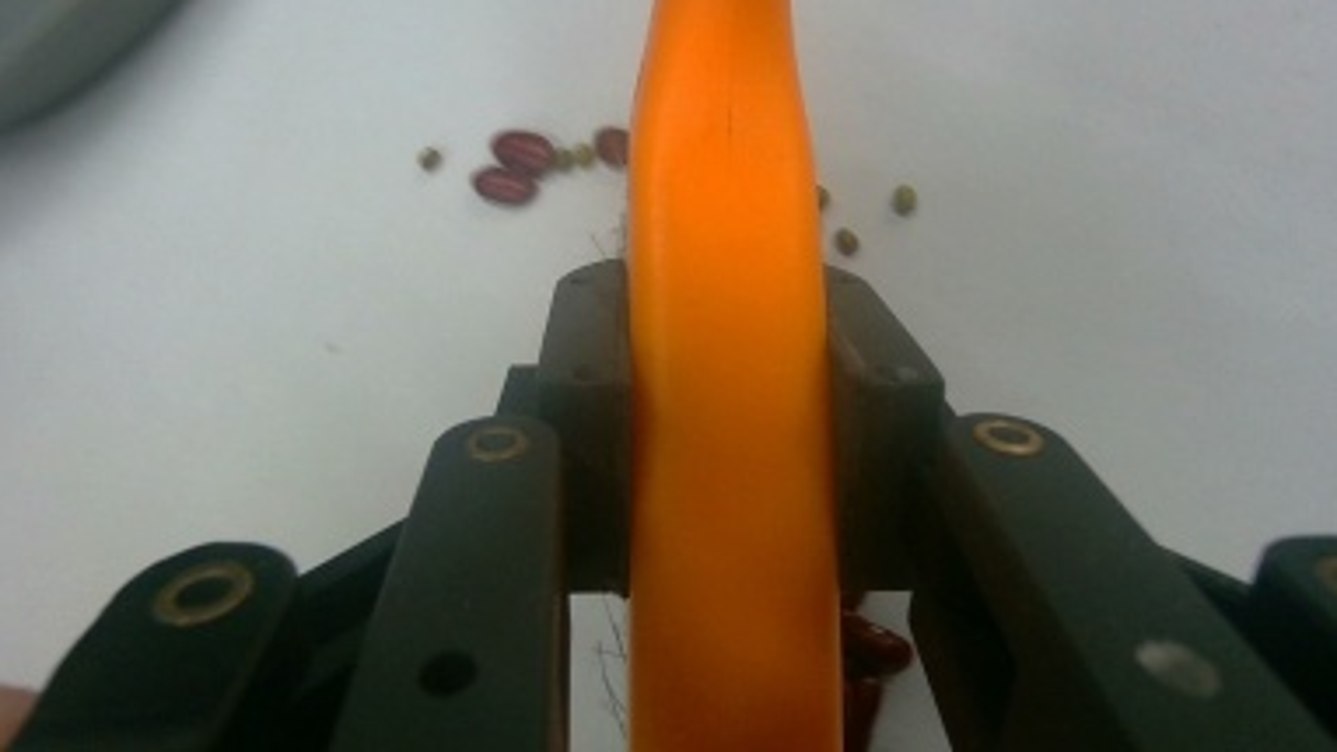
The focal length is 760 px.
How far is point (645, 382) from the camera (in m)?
0.086
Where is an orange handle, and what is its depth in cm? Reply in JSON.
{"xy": [736, 652], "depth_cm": 7.9}
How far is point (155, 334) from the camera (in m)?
0.196
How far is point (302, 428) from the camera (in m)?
0.178
